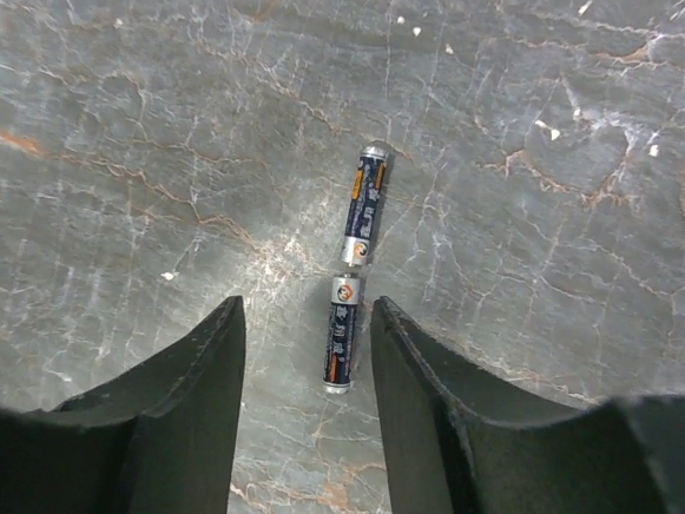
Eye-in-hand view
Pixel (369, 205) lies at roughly 18 cm from the camera.
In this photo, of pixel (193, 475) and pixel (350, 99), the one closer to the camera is pixel (193, 475).
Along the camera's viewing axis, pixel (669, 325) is 17 cm out.
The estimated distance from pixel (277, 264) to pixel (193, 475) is 12 cm.
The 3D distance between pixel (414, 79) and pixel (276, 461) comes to 15 cm.
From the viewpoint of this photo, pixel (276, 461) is 19 cm away.
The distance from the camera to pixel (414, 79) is 18 cm.
